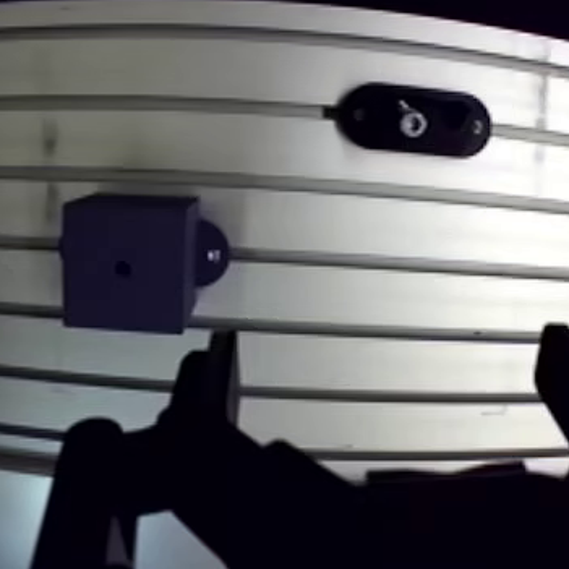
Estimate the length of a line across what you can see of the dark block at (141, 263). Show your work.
Real size ~ 7.8 cm
Edges: (64, 260), (194, 266)
Apparent size = sqrt((194 - 64)**2 + (266 - 260)**2) = 130 px
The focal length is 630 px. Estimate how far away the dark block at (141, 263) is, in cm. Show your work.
Depth = focal length * real size / apparent size = 630 * 7.8 / 130 = 37.8 cm
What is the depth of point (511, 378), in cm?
45.1
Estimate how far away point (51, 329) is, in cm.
43.4
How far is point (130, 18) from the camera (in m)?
0.39
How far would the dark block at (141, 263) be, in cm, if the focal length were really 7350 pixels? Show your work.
Depth = focal length * real size / apparent size = 7350 * 7.8 / 130 = 441.0 cm
